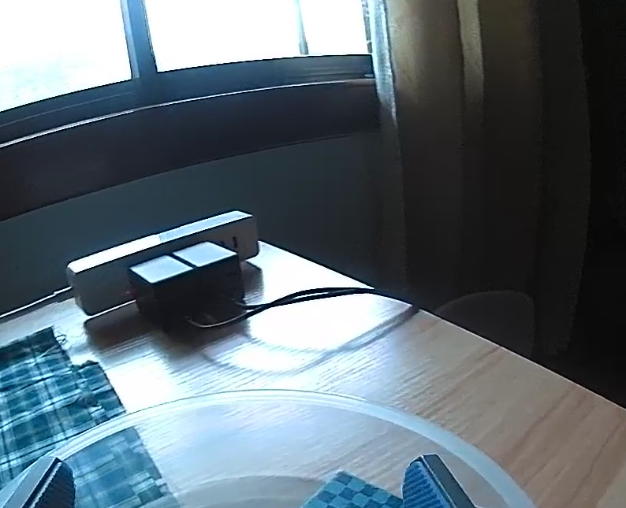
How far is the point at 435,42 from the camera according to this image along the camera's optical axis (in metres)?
0.864

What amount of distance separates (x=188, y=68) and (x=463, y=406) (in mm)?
807

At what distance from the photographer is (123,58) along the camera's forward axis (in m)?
0.807

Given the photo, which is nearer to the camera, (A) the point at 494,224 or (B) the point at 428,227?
(B) the point at 428,227

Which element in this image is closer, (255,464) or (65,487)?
(65,487)

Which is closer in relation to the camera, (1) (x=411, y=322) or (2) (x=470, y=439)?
(2) (x=470, y=439)

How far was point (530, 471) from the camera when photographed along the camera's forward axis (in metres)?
0.204

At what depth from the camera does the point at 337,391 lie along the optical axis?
0.280 m

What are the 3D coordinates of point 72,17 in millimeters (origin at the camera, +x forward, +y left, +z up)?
(729, 407, 448)

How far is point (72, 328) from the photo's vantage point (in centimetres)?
38.2

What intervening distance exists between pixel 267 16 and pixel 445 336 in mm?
860

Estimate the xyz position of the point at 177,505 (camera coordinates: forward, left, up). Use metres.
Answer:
(0.197, 0.061, -0.116)

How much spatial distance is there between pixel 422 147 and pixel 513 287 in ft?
1.578

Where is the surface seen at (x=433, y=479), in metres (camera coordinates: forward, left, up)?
(0.098, -0.028, -0.049)

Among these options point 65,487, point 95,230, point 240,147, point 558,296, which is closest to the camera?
point 65,487

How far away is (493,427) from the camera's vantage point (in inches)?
9.34

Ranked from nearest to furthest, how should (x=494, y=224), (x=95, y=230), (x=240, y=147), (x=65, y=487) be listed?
(x=65, y=487) < (x=95, y=230) < (x=240, y=147) < (x=494, y=224)

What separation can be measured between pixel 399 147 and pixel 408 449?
0.800 metres

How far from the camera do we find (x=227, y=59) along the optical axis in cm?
92.6

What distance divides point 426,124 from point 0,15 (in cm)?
81.2

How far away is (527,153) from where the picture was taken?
1103 millimetres

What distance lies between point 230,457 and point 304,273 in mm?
246

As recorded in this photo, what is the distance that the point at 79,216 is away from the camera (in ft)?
2.267
